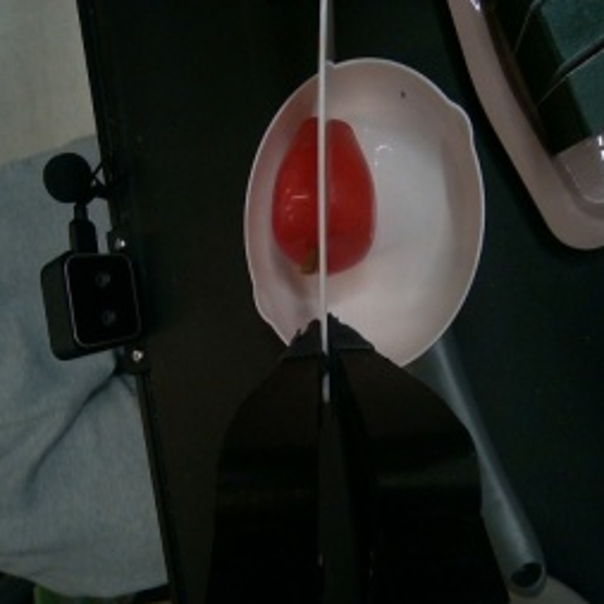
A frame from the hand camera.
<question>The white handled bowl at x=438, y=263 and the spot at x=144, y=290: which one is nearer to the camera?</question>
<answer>the white handled bowl at x=438, y=263</answer>
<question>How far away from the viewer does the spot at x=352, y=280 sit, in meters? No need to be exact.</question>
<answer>0.21 meters</answer>
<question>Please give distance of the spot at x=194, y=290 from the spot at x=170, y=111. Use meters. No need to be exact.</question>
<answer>0.09 meters</answer>
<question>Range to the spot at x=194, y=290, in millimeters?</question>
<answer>240 millimeters</answer>
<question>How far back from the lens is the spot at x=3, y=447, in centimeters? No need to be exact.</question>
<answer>42 centimeters</answer>
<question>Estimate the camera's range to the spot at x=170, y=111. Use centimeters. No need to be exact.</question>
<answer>24 centimeters</answer>
